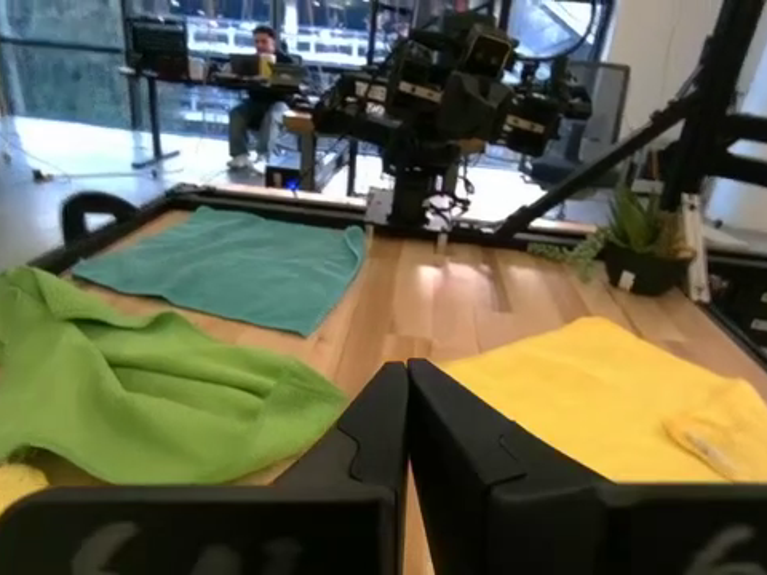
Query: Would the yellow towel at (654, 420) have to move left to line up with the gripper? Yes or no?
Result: yes
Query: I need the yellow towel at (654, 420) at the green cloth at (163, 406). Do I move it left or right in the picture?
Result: left
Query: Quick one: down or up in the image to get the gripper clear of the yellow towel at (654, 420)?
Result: up
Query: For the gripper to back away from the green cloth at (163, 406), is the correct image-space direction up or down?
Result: up
